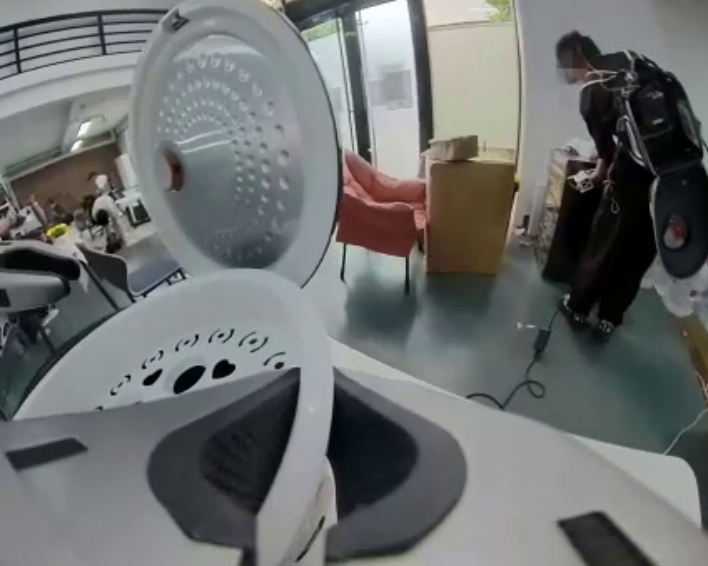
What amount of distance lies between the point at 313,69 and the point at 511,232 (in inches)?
108.52

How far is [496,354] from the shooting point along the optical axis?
4.310ft

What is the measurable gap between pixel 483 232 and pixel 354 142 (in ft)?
6.823

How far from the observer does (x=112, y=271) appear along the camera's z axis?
1.051 m

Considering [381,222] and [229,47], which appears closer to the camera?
[229,47]

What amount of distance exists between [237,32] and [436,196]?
162.9 centimetres

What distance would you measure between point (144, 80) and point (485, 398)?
147.3 centimetres

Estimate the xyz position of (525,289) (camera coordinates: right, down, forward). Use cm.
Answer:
(121.9, 7.5, 168.2)

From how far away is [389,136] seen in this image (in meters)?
2.692

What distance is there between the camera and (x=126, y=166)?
4.499m

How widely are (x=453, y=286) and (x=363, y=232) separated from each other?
0.761 m

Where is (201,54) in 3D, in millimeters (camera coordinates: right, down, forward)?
(-104, -161, 114)

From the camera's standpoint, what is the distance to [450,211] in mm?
1590

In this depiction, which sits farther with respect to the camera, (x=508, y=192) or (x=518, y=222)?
(x=518, y=222)

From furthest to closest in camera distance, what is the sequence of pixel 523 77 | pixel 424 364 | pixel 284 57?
pixel 523 77 → pixel 424 364 → pixel 284 57

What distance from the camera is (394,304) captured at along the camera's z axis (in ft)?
5.600

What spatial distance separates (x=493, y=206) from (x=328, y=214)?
170.5 cm

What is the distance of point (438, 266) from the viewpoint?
1.876 meters

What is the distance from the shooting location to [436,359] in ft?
4.402

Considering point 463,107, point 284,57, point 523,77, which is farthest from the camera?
point 463,107

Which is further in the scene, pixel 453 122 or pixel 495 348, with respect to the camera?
pixel 453 122

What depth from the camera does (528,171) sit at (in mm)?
2074

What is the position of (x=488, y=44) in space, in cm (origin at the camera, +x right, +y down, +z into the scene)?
(142.0, -222.0, 170.6)
